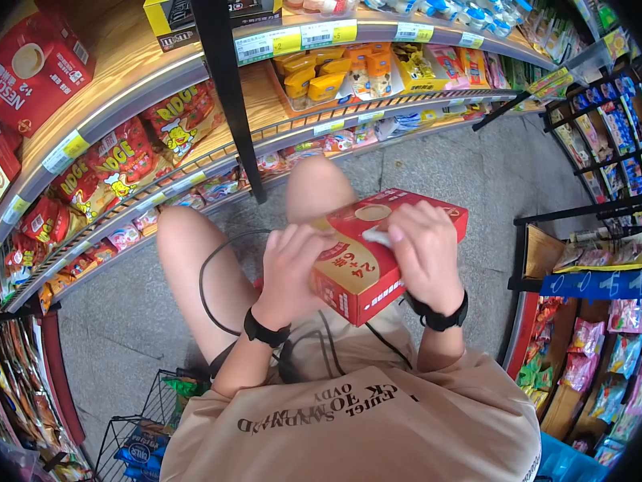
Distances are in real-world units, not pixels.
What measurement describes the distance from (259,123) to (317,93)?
15.9 centimetres

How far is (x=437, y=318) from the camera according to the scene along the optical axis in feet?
0.847

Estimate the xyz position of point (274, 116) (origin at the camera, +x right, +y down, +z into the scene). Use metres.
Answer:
(-0.104, -0.283, 0.501)

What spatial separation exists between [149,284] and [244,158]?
67.9 centimetres

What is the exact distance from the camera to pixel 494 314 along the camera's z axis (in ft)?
3.486

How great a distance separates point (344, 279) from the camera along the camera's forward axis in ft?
0.760

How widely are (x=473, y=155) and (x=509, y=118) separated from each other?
71.3 centimetres

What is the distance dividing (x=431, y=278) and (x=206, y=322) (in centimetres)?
33.0

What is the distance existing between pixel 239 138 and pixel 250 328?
29.4 cm

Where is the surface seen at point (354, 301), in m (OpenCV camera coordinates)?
(0.031, 0.056, 0.220)

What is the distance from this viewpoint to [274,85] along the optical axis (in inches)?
19.69

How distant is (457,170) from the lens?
104.3cm

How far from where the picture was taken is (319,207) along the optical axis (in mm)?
398

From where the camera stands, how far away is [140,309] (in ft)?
2.444

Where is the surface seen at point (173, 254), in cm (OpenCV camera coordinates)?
(-23.7, 2.2, 34.5)

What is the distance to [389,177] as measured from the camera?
3.134ft

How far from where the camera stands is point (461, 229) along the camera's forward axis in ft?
1.045
